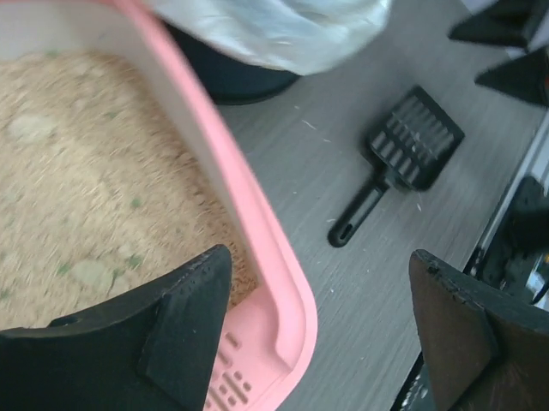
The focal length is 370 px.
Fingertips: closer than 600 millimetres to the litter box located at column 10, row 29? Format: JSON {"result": true}
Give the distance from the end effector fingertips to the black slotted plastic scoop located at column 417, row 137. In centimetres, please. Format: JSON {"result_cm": 35.1}
